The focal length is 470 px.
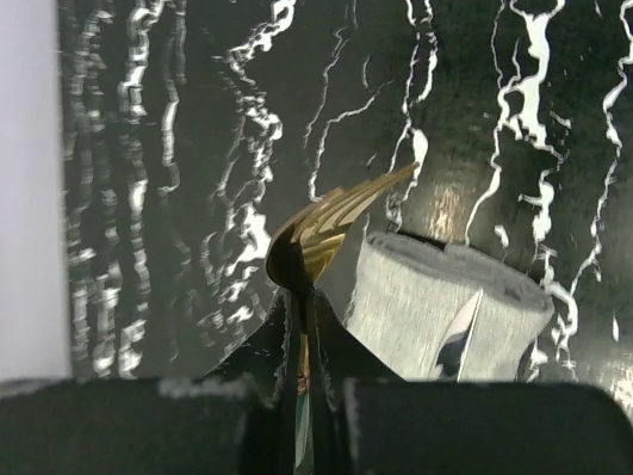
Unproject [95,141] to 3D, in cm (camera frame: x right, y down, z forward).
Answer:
(-19.5, -8.5, 40.7)

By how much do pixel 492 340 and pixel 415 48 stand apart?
16.0 cm

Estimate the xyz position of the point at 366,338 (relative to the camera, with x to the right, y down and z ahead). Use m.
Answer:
(0.029, 0.058, 0.269)

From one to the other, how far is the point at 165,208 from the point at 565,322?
29.3cm

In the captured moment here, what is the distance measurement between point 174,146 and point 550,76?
26.0 cm

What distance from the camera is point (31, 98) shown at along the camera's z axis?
1.446ft

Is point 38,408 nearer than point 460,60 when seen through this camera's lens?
Yes

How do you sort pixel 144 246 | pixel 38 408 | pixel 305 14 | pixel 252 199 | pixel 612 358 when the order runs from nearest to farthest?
pixel 38 408
pixel 612 358
pixel 305 14
pixel 252 199
pixel 144 246

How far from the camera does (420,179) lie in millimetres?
266

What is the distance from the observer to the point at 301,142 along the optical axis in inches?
11.88

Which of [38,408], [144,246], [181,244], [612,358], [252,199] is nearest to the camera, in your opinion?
[38,408]

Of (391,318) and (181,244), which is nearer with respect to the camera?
(391,318)

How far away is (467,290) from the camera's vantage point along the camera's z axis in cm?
23.5

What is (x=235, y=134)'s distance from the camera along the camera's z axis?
1.074ft

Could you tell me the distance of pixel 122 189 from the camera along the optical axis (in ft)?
1.311

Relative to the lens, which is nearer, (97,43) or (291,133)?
(291,133)

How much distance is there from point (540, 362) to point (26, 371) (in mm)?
531

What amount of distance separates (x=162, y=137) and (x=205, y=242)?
90 mm

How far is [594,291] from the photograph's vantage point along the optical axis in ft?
0.757

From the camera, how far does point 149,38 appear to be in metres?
0.354

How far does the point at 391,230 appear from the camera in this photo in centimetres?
28.0

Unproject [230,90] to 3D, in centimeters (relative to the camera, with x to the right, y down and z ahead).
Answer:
(-6.0, -10.2, 32.3)
